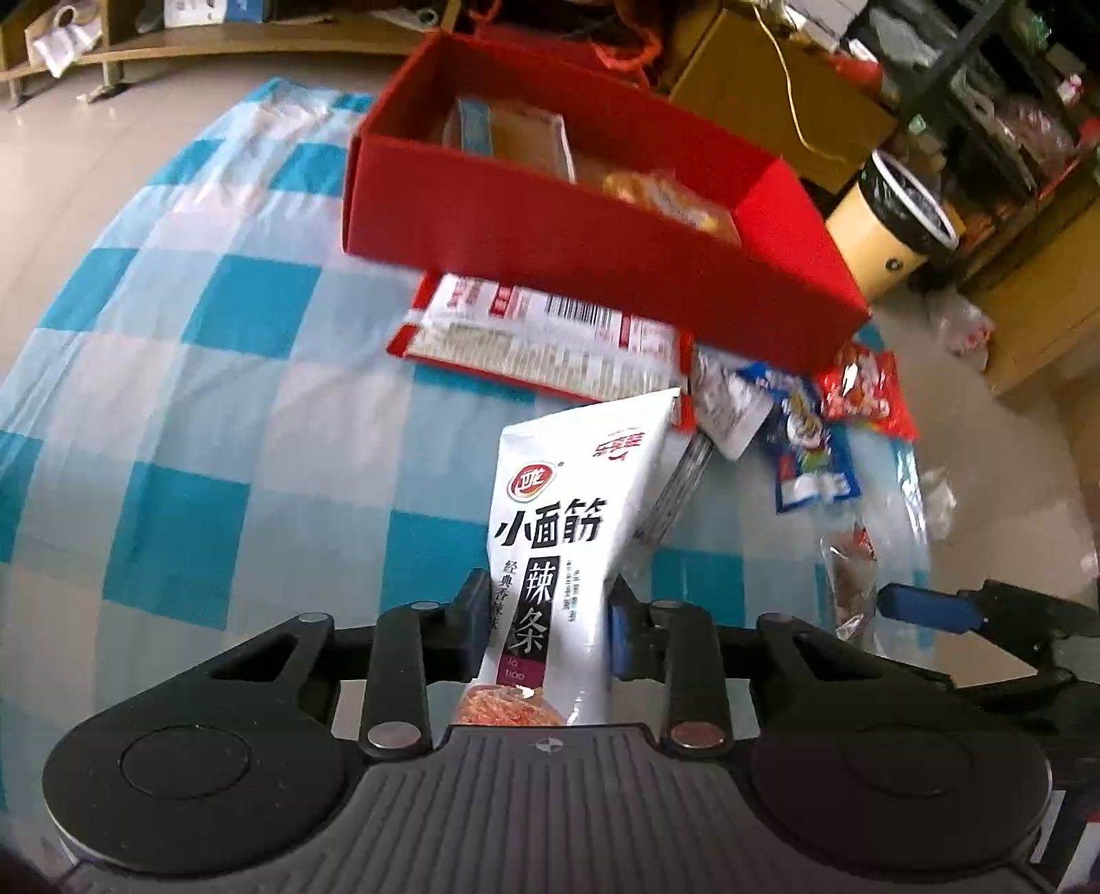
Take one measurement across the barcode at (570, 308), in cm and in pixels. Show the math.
Real size ≈ 3.4 cm
Edges: (546, 302), (614, 321)
Size in pixels = sqrt((614 - 546)^2 + (321 - 302)^2) = 71 px
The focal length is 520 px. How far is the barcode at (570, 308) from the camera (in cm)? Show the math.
Distance from the camera = focal length * real size / size in pixels = 520 * 3.4 / 71 = 24.9 cm
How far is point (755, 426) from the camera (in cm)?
25.5
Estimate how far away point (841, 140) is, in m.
0.735
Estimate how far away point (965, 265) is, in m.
1.099
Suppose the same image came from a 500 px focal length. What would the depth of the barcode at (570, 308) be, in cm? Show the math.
Distance from the camera = focal length * real size / size in pixels = 500 * 3.4 / 71 = 23.9 cm
